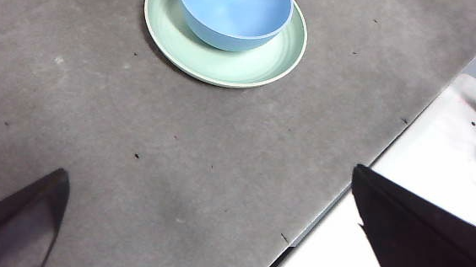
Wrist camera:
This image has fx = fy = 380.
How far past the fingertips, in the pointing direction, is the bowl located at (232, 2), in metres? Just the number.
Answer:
0.396
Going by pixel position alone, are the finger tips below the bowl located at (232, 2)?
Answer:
yes
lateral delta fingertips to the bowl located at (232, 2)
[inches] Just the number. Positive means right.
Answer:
1.0
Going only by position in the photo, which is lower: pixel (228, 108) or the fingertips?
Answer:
the fingertips
